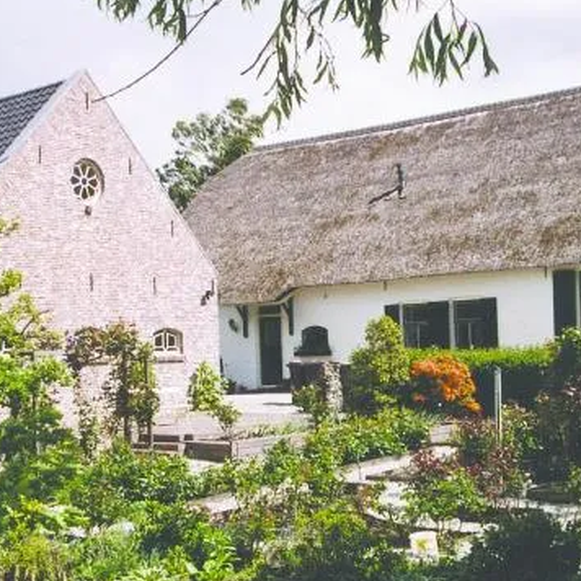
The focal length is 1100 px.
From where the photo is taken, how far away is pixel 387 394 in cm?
1905

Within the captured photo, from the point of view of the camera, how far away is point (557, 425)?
40.6ft

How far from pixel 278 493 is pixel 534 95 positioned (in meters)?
18.2

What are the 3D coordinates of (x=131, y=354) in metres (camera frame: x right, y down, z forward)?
(-2.36, 0.95, 16.25)

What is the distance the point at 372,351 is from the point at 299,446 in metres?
4.25

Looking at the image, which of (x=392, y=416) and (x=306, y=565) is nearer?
(x=306, y=565)

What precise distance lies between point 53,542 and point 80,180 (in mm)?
11686

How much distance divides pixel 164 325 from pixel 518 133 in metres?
9.71

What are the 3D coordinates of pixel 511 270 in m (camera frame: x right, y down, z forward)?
(4.47, -0.41, 22.60)

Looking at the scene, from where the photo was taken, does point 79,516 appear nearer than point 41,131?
Yes

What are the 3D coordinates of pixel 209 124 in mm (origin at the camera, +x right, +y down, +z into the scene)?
(-2811, -5746, 38487)

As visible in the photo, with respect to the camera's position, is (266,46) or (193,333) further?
(193,333)

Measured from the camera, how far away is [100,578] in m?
8.55

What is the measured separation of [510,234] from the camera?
2289cm

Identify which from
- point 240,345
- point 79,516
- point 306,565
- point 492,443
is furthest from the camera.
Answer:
point 240,345

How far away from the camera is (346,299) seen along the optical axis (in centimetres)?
2527

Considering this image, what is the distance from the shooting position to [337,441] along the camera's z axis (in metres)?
14.1

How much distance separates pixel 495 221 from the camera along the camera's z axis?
23.4m

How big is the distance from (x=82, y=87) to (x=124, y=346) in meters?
6.21

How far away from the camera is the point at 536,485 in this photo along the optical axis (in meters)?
12.3

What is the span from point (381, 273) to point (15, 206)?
8686 millimetres

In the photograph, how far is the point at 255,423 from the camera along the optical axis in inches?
716

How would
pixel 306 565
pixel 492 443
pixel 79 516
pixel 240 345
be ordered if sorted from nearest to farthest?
1. pixel 306 565
2. pixel 79 516
3. pixel 492 443
4. pixel 240 345
